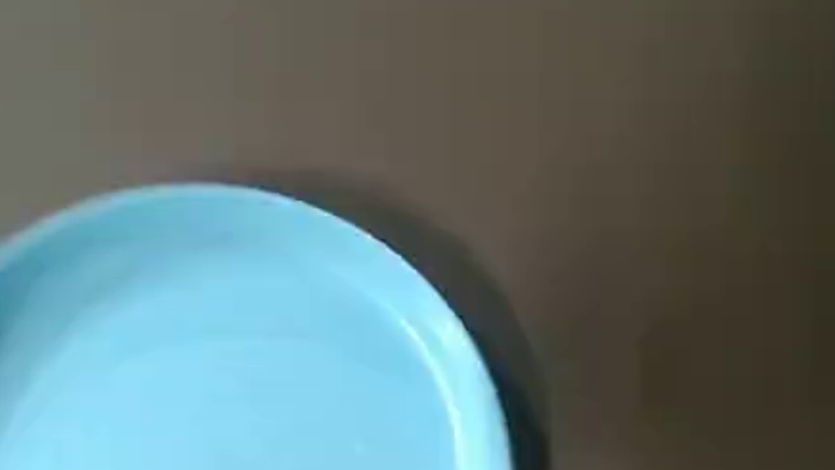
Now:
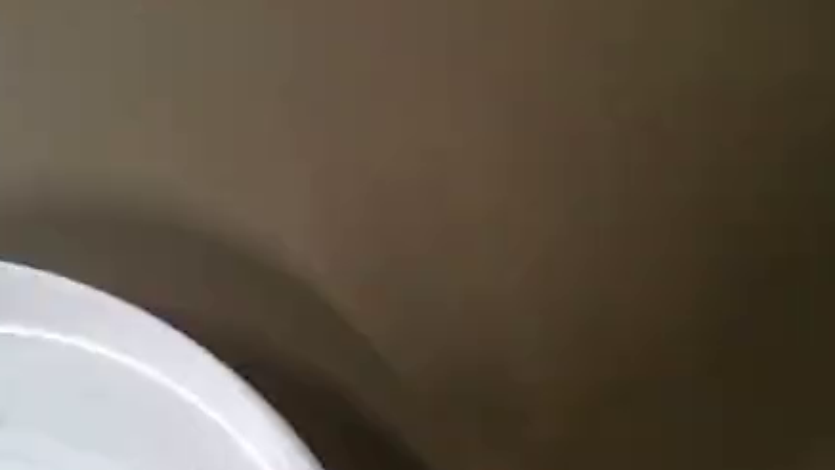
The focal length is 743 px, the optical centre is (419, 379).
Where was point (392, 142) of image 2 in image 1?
out of view
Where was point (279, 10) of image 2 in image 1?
out of view
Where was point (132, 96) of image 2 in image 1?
out of view
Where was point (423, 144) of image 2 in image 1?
out of view
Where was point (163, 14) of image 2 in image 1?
out of view
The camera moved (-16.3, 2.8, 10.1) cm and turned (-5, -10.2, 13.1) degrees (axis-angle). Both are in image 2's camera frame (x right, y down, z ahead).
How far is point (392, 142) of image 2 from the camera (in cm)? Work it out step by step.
Match in image 1: out of view, so can't triangulate
Estimated depth ≈ 14.3 cm
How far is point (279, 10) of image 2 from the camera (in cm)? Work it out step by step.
Match in image 1: out of view, so can't triangulate
Estimated depth ≈ 14.2 cm
